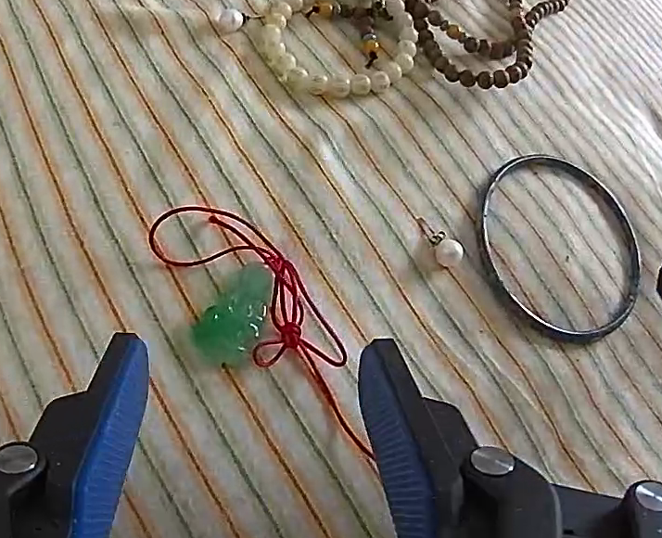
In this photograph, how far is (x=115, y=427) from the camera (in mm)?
88

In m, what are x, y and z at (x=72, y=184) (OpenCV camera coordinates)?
(-0.076, -0.024, 0.156)

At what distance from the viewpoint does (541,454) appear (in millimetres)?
155

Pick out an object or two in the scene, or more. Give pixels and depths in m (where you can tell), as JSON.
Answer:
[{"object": "green jade pendant", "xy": [230, 328], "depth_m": 0.148}, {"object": "pearl earring", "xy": [441, 254], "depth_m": 0.172}, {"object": "cream bead bracelet", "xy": [344, 44]}, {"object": "dark bangle", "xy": [562, 262]}, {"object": "red cord", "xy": [293, 326]}, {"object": "brown bead necklace", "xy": [469, 2]}]

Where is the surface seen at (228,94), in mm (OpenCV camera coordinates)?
(-33, -58, 181)

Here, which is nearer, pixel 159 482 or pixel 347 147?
pixel 159 482

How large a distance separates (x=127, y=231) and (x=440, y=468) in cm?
11.2

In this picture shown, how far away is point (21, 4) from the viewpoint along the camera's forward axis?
18.1 centimetres

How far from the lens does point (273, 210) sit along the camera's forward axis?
0.549 feet

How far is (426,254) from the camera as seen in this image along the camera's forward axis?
174mm

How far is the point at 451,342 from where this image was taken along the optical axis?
16.4cm

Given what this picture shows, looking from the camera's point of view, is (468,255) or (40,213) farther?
(468,255)

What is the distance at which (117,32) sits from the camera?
7.23 inches

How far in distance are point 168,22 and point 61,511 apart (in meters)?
0.175

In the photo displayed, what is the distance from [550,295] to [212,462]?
4.54 inches

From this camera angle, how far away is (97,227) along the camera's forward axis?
15.1 cm

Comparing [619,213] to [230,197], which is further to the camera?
[619,213]

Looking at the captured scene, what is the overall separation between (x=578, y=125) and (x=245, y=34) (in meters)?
0.138
